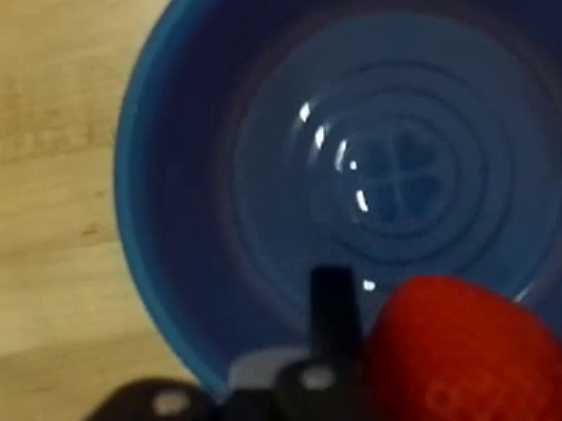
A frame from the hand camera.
Of the surface at [405, 43] and the surface at [440, 284], which has the smaller depth?
the surface at [440, 284]

Which sits further from the lens, the surface at [487, 395] or the surface at [332, 8]?
the surface at [332, 8]

Less than 200 millimetres from the camera: is that where the surface at [392, 44] is? Return a boolean.
false

